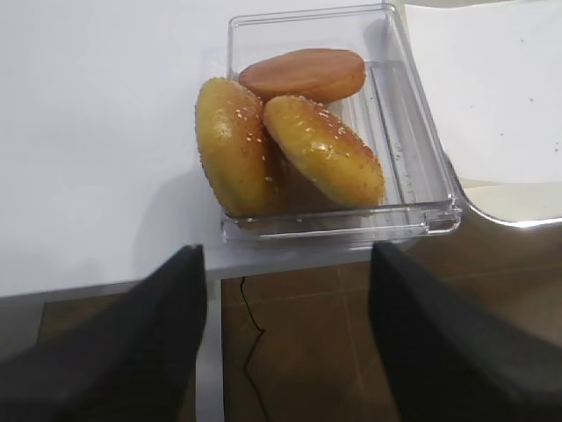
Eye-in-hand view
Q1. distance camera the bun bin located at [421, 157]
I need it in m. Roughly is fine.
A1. 0.28

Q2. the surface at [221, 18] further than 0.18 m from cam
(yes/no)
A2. yes

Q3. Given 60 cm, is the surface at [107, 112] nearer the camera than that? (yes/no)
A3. yes

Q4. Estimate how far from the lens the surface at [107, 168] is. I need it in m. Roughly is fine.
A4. 0.33

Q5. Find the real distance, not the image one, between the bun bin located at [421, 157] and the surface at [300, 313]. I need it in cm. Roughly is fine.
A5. 84

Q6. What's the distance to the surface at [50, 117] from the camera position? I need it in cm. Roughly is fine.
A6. 36

